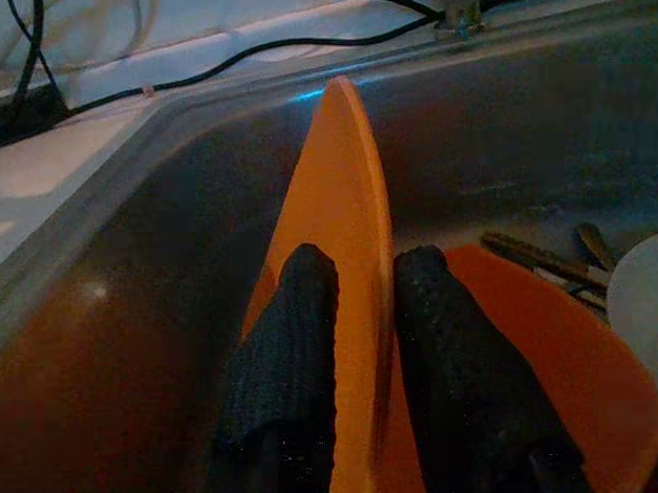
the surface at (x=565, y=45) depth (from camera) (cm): 29.2
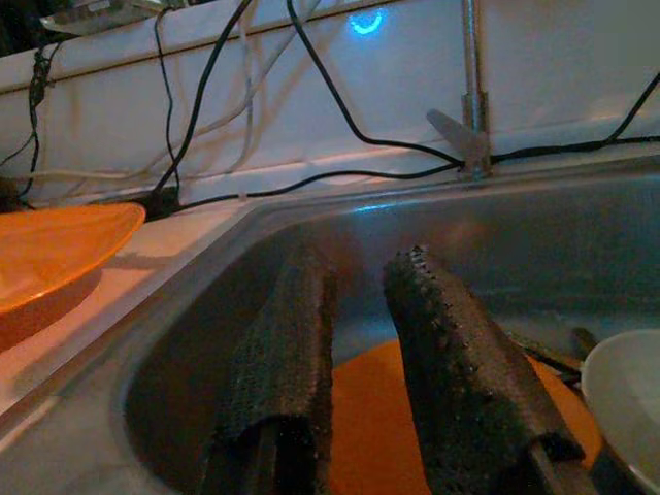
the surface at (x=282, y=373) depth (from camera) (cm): 6.0
